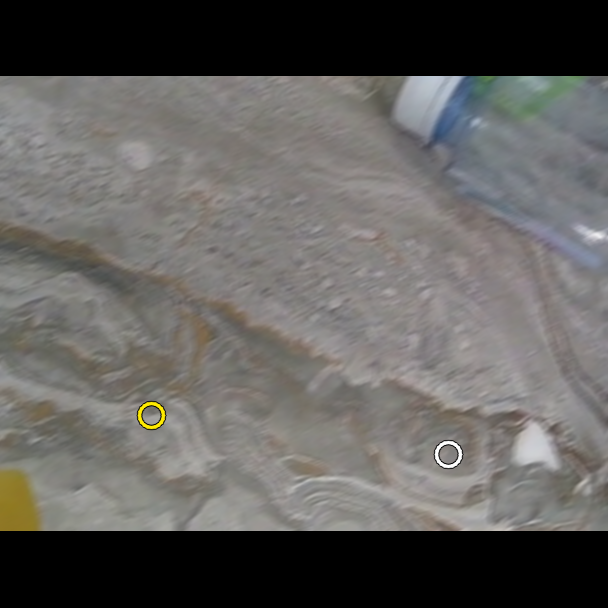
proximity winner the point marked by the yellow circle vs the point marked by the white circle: point marked by the yellow circle
